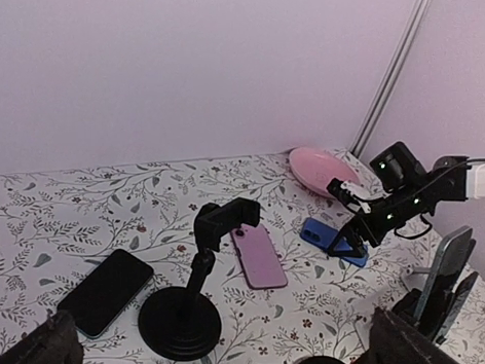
forward reach from the fingertips to the low black phone stand at column 179, row 319 - 226 millimeters
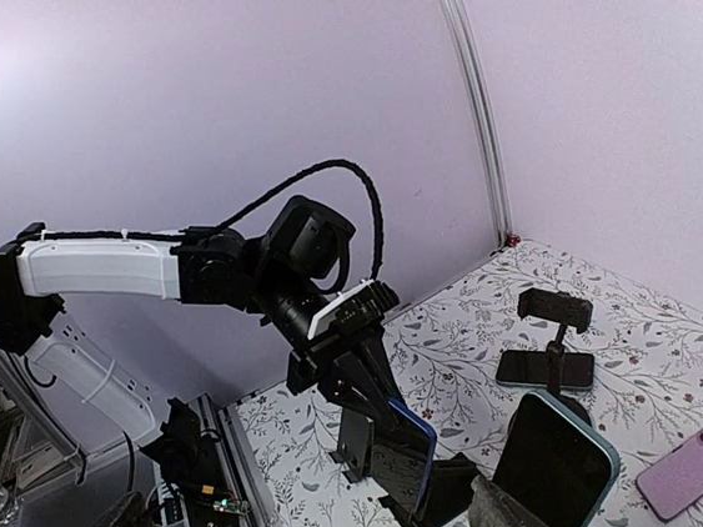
forward reach from the fingertips to the blue-edged phone at column 557, row 467 - 62 millimeters
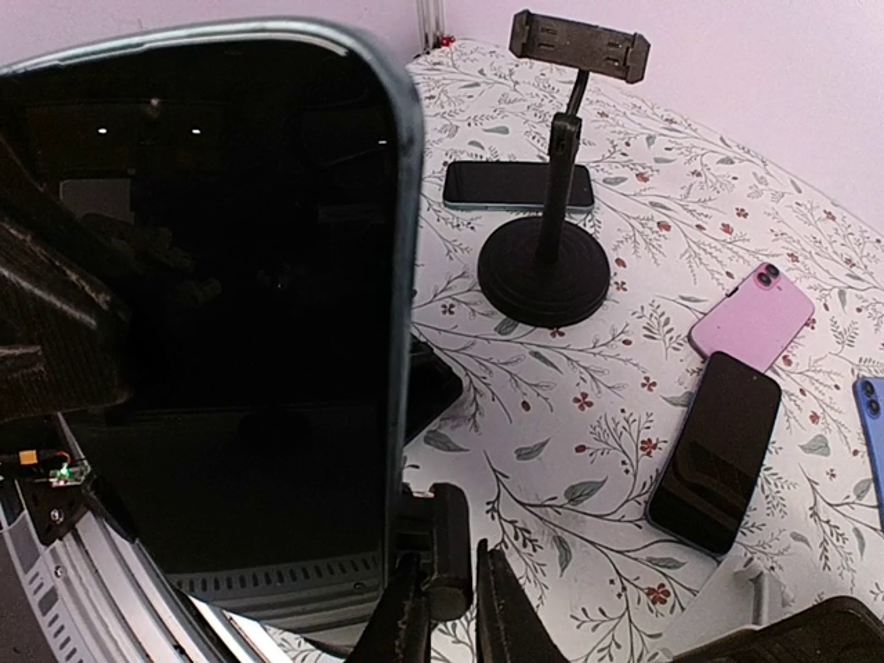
forward reach from the fingertips to the pink phone - 256 millimeters
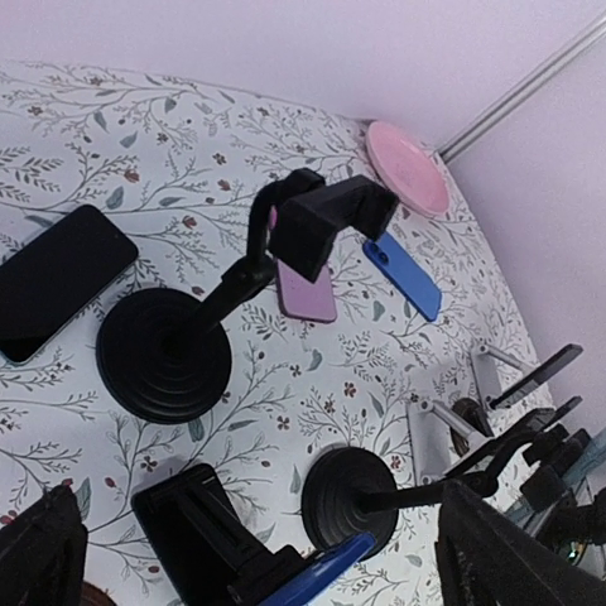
forward reach from the fingertips to the low black phone stand at column 216, row 562 - 84 millimeters
